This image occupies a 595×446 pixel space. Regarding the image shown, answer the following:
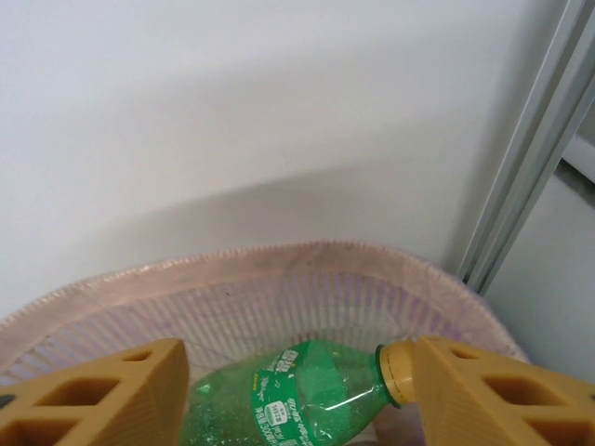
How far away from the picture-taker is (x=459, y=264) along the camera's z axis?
0.512 metres

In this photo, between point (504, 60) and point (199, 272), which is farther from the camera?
point (504, 60)

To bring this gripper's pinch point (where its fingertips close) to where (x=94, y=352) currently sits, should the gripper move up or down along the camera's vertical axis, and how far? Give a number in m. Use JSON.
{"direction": "down", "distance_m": 0.037}

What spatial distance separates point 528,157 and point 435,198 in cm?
10.8

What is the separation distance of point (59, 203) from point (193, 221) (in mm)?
112

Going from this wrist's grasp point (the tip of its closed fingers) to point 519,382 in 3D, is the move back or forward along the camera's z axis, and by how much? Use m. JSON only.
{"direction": "back", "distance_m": 0.022}

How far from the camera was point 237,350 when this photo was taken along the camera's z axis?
23.7cm

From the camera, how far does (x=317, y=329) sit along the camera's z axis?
227mm

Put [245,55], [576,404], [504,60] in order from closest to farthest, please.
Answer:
[576,404] < [245,55] < [504,60]

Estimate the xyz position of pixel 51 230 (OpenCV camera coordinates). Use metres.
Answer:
(-0.217, 0.008, 0.319)

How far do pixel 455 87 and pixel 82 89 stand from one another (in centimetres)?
29.4

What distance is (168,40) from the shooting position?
0.233 metres

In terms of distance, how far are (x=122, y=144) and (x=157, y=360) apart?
24.3cm

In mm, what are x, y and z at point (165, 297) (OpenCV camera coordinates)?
(-70, 40, 191)

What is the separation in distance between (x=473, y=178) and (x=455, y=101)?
0.408 feet

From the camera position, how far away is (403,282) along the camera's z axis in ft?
0.576

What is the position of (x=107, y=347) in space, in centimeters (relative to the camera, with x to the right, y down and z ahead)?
(-10.5, 6.9, 19.9)

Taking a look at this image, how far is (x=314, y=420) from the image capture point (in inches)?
7.19

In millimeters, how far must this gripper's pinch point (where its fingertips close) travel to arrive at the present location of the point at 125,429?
44

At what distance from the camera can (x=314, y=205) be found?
0.388m

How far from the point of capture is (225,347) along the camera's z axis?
0.232 metres

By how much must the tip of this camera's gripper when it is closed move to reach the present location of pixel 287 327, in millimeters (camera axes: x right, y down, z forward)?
(-7, 31, 132)

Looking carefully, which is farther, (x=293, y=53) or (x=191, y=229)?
(x=191, y=229)

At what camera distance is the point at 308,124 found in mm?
308

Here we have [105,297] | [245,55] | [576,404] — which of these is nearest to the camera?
[576,404]

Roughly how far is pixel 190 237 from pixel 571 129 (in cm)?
36.9

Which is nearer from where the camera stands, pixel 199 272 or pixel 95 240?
pixel 199 272
